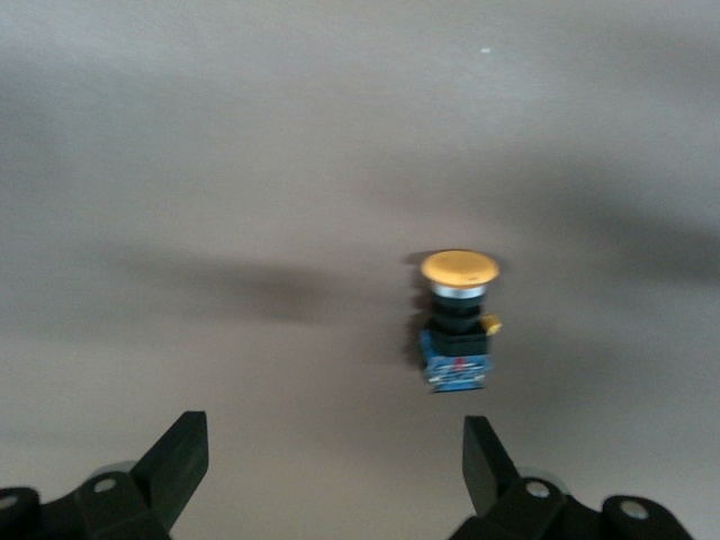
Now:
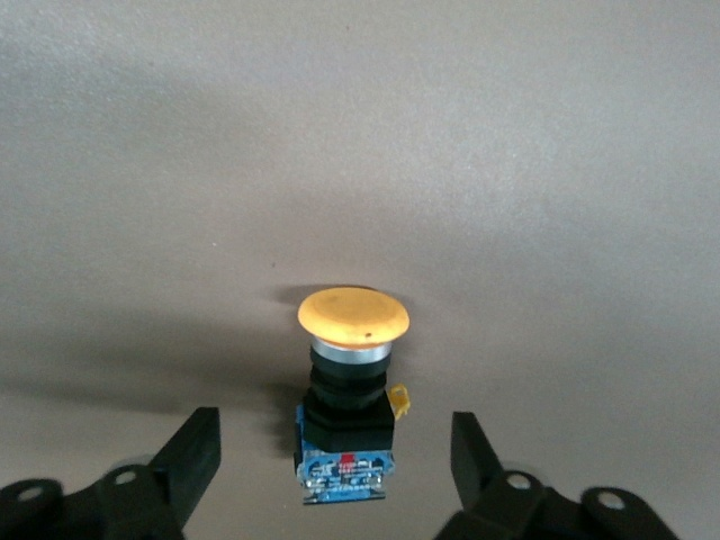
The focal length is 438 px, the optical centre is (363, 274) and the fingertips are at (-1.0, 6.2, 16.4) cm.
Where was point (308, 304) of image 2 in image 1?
[430, 262]
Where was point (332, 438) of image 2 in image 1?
[448, 348]
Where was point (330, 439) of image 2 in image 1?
[447, 348]
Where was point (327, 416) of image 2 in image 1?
[445, 333]
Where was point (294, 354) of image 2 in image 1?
[420, 294]
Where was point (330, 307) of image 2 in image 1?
[443, 264]
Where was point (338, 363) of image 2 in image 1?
[450, 299]
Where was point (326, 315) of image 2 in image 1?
[441, 269]
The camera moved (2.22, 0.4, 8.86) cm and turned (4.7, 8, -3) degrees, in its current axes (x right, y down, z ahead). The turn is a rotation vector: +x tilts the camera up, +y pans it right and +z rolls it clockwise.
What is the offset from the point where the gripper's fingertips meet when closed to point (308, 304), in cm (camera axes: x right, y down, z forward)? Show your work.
Same point in image 1: (430, 262)
Lens distortion: small
Corrected for the turn = (430, 262) rotated by (-4.7, -8, 3) degrees = (368, 300)
Parallax in x = 368 - 308 = 60 px
Pixels from centre = 368 - 363 = 5 px
Depth = (focal length · move right - pixels from centre · move ahead) / parallax = (438 · 2.22 - 5 · 8.86) / 60 = (972.36 - 44.3) / 60 = 928.06 / 60 = 15.5 cm
Right of the camera = (x - centre x) · depth / focal length = (308 - 363) · 15.5 / 438 = -1.9 cm
Down from the camera = (y - centre y) · depth / focal length = (304 - 274) · 15.5 / 438 = 1.1 cm
Offset = (right, down, depth) - fingertips = (-1.9, 1.1, 15.5) - (-1.0, 6.2, 16.4) = (-0.9, -5.1, -0.9) cm
Between the fingers? no
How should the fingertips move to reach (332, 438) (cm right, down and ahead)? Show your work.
Same point in image 1: (448, 348)
Lens distortion: small
Corrected for the turn = (448, 348) rotated by (-4.7, -8, 3) degrees = (382, 387)
Parallax in y = 387 - 438 = -51 px
Pixels from centre = 387 - 274 = 113 px
Depth = (focal length · move down - pixels from centre · move ahead) / parallax = (438 · 0.4 - 113 · 8.86) / (-51) = (175.2 - 1001.18) / (-51) = -825.98 / (-51) = 16.2 cm
Right of the camera = (x - centre x) · depth / focal length = (332 - 363) · 16.2 / 438 = -1.1 cm
Down from the camera = (y - centre y) · depth / focal length = (438 - 274) · 16.2 / 438 = 6.1 cm
Offset = (right, down, depth) - fingertips = (-1.1, 6.1, 16.2) - (-1.0, 6.2, 16.4) = (-0.1, -0.1, -0.2) cm
Between the fingers? yes
